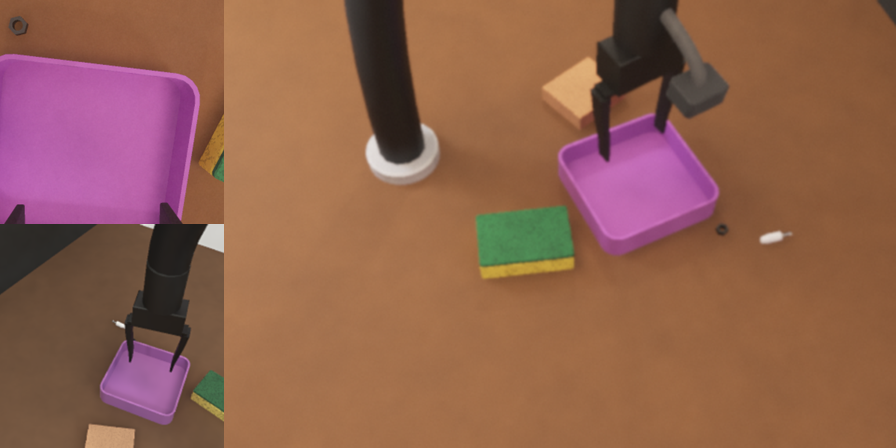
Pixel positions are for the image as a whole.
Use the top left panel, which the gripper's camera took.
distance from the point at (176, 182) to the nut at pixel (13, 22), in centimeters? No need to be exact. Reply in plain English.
The point at (176, 182) and the nut at pixel (13, 22) sit about 18 cm from each other.
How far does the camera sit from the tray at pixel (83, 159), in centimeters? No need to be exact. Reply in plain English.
The distance from the camera to the tray at pixel (83, 159) is 23 cm.
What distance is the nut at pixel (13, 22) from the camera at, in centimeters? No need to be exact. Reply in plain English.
The nut at pixel (13, 22) lies at roughly 21 cm from the camera.
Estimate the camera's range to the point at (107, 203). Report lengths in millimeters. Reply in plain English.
The point at (107, 203) has a depth from the camera of 237 mm.
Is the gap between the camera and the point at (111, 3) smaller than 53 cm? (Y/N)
Y
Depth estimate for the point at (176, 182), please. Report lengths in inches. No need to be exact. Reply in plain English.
In camera coordinates, the point at (176, 182) has a depth of 9 in.
